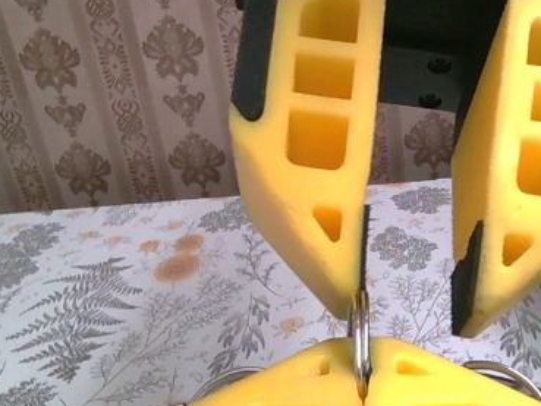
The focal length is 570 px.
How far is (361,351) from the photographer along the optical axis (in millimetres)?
83

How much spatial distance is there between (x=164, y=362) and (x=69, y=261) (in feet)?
0.64

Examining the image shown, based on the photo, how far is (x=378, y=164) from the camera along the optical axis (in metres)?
0.67

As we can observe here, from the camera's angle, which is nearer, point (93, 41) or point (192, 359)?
point (192, 359)

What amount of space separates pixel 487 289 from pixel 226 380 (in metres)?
0.34

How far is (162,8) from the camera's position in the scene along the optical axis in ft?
2.02

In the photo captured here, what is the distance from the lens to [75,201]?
75.2 cm

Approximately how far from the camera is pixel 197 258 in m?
0.55

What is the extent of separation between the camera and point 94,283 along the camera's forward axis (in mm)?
537

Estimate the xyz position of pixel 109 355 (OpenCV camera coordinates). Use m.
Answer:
(-0.116, 0.111, 0.448)

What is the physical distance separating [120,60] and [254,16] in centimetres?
58.3

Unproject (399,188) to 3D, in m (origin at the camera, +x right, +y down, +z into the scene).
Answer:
(0.140, -0.016, 0.607)

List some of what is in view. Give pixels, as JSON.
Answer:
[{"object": "thin grey metal keyring", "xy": [359, 336]}]

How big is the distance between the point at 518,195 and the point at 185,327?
1.298 ft

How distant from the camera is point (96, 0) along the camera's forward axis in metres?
0.62

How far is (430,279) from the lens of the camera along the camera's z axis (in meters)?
0.46

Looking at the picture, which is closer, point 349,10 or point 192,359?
point 349,10

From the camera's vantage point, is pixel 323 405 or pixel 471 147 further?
pixel 471 147
